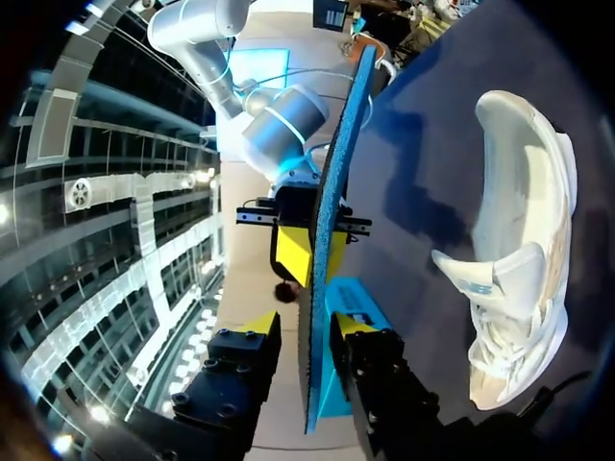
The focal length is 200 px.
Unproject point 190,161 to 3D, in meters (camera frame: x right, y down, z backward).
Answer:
(-3.722, -2.374, -5.506)

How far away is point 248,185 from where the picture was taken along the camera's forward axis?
87.66 inches

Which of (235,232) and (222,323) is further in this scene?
(235,232)

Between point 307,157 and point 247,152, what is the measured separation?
0.357 ft

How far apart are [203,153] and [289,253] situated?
7.20 m

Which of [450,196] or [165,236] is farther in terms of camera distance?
[165,236]

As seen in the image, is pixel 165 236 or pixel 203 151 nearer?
pixel 165 236

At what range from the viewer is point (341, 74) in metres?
1.49

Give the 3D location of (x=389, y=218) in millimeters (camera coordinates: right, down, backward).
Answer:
(214, -43, -490)

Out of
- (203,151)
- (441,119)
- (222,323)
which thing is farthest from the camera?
(203,151)

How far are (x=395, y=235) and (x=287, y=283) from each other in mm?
1702

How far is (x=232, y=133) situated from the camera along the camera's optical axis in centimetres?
164.7

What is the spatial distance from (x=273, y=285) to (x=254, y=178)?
1.41m

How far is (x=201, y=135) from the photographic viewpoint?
515.0 centimetres

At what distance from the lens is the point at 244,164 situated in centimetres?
210.8

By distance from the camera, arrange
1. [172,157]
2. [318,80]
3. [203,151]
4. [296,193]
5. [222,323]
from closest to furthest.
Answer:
[296,193] < [318,80] < [222,323] < [172,157] < [203,151]

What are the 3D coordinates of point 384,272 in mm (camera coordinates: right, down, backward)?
(202, 95, -488)

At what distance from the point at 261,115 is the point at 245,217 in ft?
0.67

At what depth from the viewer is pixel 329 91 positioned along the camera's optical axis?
168.1cm

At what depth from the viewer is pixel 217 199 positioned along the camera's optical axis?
6.72 metres

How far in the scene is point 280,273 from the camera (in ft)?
0.79

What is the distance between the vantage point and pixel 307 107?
10.79 inches

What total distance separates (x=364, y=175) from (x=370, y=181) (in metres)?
0.08
